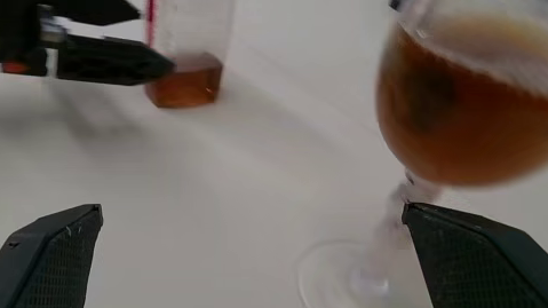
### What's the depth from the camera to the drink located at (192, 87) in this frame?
33.3cm

